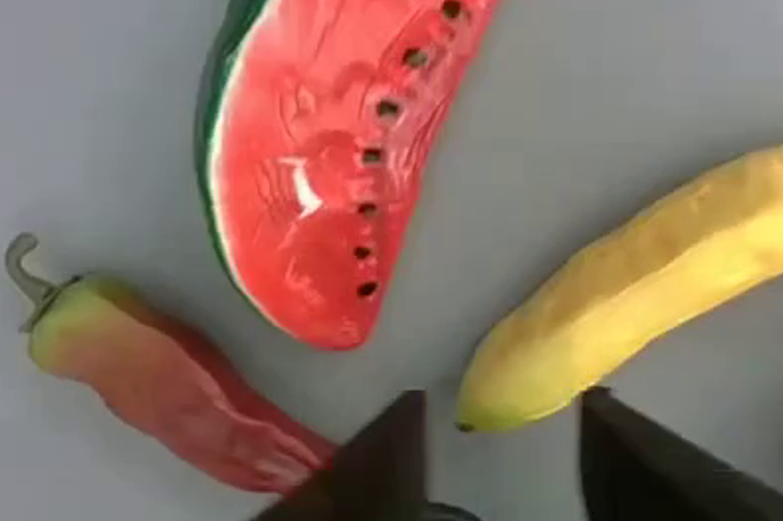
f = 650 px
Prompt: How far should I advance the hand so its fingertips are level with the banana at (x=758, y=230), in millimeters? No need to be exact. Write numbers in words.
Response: Seventy-eight millimetres.

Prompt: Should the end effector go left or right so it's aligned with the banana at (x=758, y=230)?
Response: Right.

